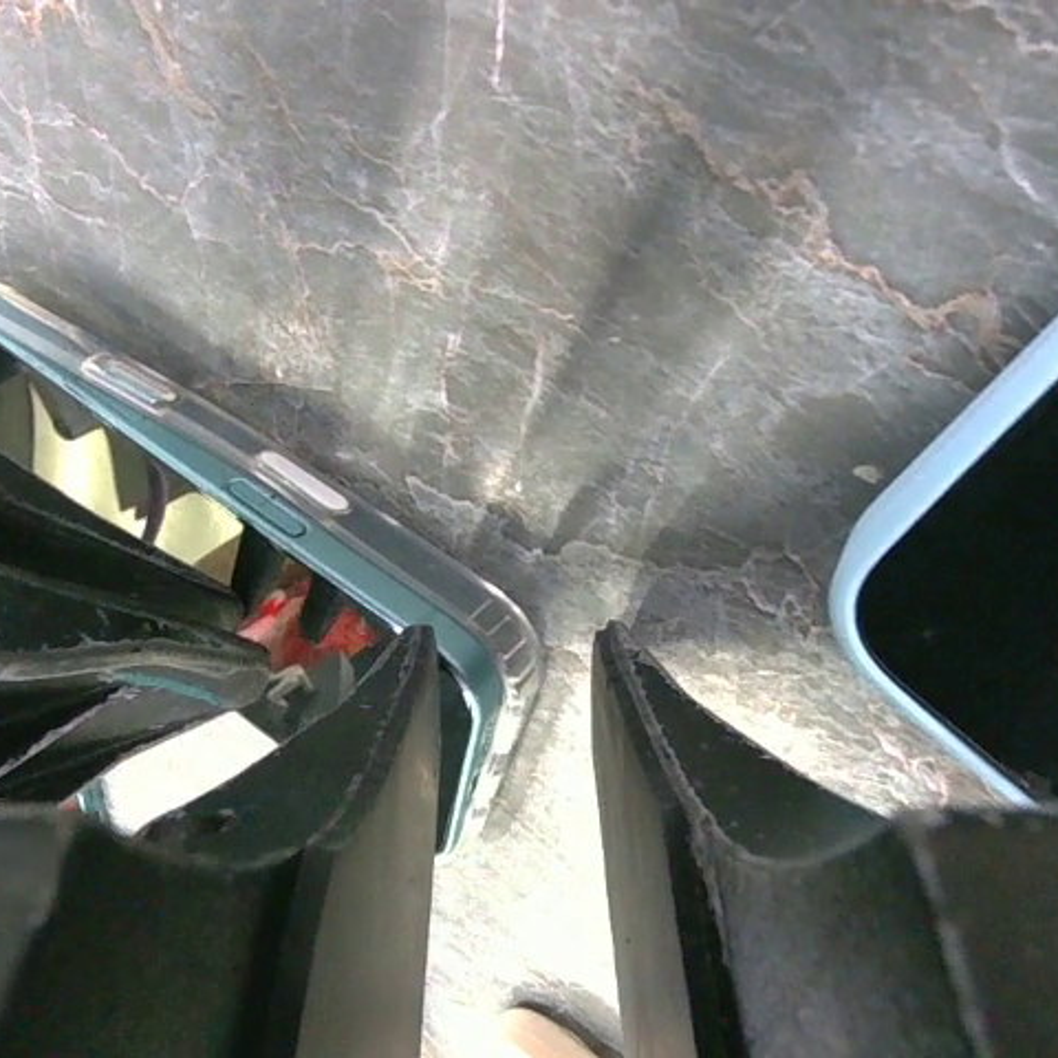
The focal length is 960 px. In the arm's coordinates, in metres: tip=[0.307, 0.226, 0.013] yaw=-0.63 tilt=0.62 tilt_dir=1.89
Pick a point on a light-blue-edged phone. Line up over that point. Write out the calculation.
Light-blue-edged phone: at (362, 552)
Spot straight below the gripper: (555, 603)
Error right in the picture ≈ -0.032 m
Error up in the picture ≈ 0.005 m
Picture right, in the arm's axes = (cos(yaw), sin(yaw)) = (cos(-0.63), sin(-0.63)) = (0.808, -0.589)
Picture up, in the arm's axes = (-sin(yaw), cos(yaw)) = (0.589, 0.808)
Move = error right · picture right + error up · picture up = -0.032 · (0.808, -0.589) + 0.005 · (0.589, 0.808) = (-0.023, 0.023) m
New position = tip + move = (0.307, 0.226) + (-0.023, 0.023) = (0.284, 0.249) m
Distance to move = √((-0.023)² + 0.023²) = 0.033 m
Lined up already (within 0.02 m)? 0.033 ≥ 0.02, so no
